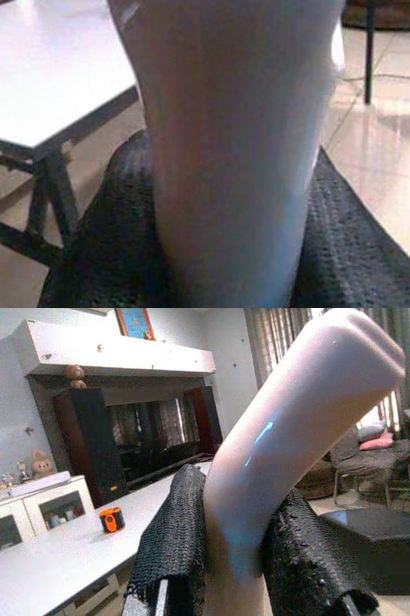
The range from the camera to the surface at [134, 206] is 6.8 cm.
Comparing the surface at [256, 296] with the surface at [73, 104], the object at greater depth is the surface at [73, 104].
Between the surface at [38, 117] and the surface at [170, 299], the one lying at greater depth is the surface at [38, 117].
Measured from the camera, the surface at [275, 289] is 6.3 cm away.
The surface at [43, 128] has a depth from the camera of 49.8 cm.
